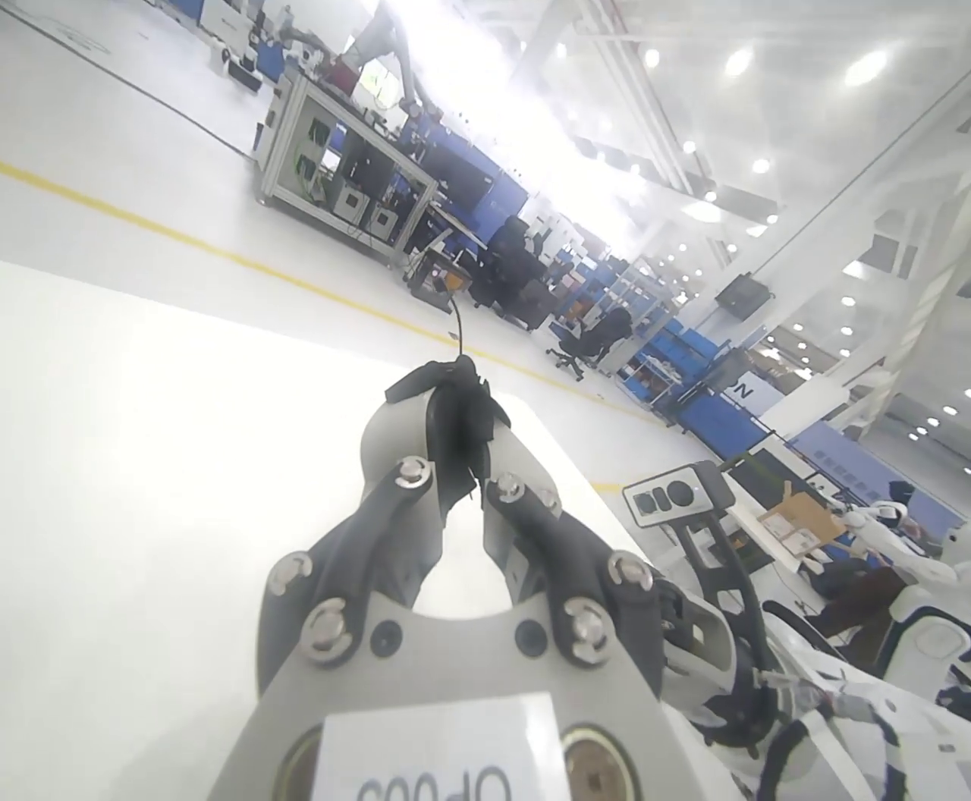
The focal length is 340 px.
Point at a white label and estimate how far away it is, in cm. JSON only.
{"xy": [487, 749], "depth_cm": 4.8}
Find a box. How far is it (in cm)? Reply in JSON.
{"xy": [800, 524], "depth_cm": 174.9}
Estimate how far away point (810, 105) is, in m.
4.999
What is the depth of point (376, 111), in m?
2.985
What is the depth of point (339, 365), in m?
0.552
